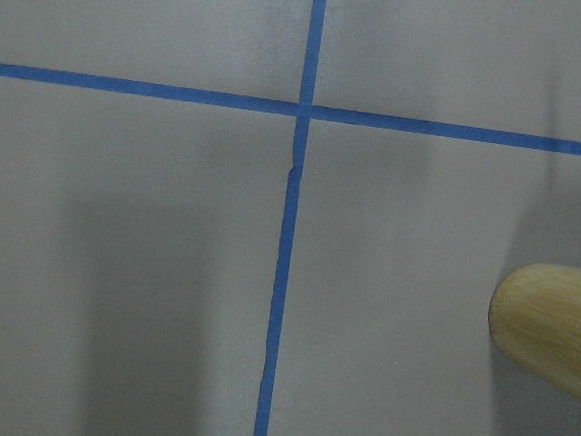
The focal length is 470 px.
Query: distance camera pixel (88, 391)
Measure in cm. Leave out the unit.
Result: 35
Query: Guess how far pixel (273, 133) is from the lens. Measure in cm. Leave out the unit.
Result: 35
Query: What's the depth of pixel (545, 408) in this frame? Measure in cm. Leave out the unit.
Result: 36
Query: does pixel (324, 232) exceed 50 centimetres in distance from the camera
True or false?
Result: False.
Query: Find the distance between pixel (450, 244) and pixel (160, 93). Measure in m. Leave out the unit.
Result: 0.25
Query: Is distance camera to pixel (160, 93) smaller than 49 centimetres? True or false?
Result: True.
